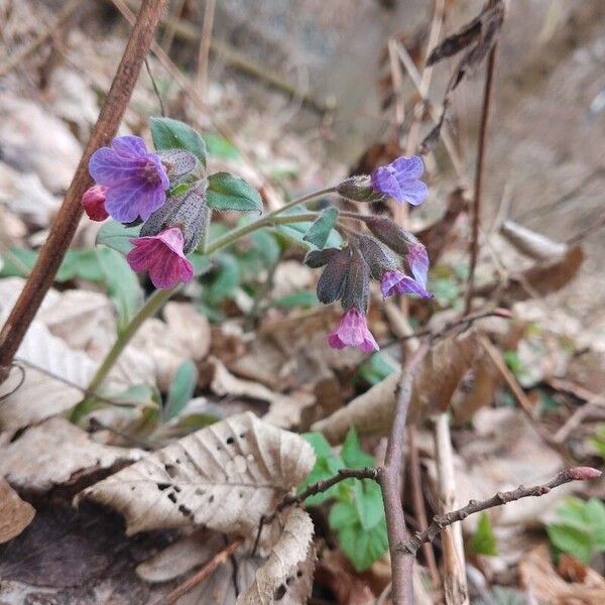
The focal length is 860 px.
From the image, estimate how long the flower cluster located at <373, 253> really is.
About 4.5 cm

For the bare branch located at <495, 501> and the flower cluster located at <373, 253>, which is farther from the camera?
The flower cluster

Set the gripper width for the flower cluster located at <373, 253>: how wide is it?
About 2.7 cm

